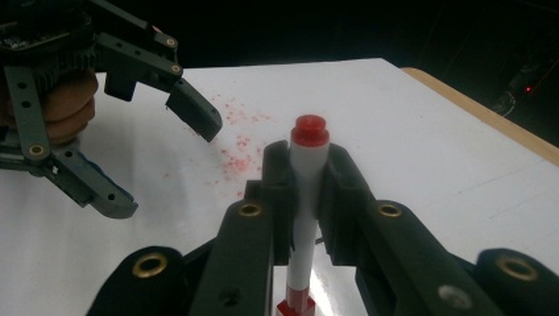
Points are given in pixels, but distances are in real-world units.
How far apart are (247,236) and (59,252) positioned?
0.529 ft

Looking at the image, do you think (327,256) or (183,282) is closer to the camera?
(183,282)

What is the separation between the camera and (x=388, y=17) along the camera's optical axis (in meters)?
1.277

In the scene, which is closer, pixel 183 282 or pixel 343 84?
pixel 183 282

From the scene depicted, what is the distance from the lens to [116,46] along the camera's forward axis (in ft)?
0.525

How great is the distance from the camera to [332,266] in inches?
6.96

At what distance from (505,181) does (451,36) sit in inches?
46.37

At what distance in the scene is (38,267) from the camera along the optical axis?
0.156 metres

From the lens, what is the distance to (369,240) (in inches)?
2.64

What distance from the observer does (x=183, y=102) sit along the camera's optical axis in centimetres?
18.2

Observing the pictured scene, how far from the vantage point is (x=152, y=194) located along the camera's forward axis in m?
0.205

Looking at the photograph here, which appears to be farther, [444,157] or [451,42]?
[451,42]

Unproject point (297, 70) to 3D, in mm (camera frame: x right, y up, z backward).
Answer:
(26, 124, -407)

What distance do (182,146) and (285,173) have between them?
0.185m

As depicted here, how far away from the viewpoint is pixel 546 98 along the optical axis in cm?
147.3

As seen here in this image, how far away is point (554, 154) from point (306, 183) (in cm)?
43.4

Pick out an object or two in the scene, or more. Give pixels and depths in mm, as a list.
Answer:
- white marker (307, 191): 89 mm

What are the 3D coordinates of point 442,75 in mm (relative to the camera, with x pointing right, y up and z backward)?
(729, 367, -1272)
